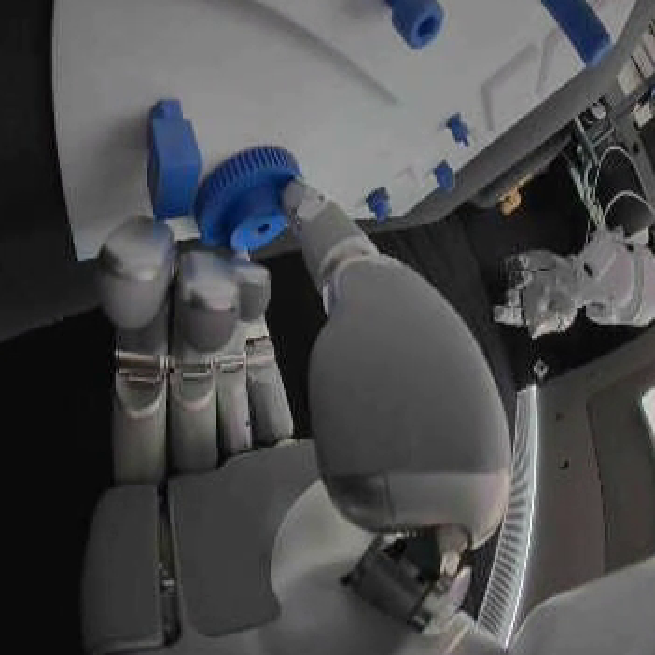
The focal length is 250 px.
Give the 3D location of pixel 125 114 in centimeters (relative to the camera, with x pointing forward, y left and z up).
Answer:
(4.8, 6.1, 5.2)

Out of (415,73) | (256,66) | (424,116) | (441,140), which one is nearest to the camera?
(256,66)

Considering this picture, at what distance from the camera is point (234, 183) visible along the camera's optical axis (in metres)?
0.10

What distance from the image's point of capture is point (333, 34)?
5.8 centimetres

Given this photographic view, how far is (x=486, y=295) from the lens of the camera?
90.50 inches

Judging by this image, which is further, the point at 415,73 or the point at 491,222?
the point at 491,222

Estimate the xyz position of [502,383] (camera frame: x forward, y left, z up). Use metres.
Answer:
(1.977, -1.596, -0.431)

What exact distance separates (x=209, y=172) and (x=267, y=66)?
4.8cm

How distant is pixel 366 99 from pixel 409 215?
1.210ft

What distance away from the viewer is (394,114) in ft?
0.41

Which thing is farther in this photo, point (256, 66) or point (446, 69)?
point (446, 69)

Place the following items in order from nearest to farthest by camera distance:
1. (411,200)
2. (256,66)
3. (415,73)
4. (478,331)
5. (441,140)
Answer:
(256,66) → (415,73) → (441,140) → (411,200) → (478,331)

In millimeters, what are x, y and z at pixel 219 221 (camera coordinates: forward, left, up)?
(108, 52, 41)

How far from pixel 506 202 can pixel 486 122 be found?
2.00 m

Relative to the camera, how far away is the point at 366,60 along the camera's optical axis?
73 mm

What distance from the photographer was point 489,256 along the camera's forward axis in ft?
7.66

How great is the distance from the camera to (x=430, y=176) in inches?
10.15

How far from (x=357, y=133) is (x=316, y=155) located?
2.6cm

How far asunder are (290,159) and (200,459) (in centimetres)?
11.4

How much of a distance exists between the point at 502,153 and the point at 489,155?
7.2cm

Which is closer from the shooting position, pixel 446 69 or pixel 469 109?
pixel 446 69

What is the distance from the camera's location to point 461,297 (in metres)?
1.75

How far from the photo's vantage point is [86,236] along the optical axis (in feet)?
0.25
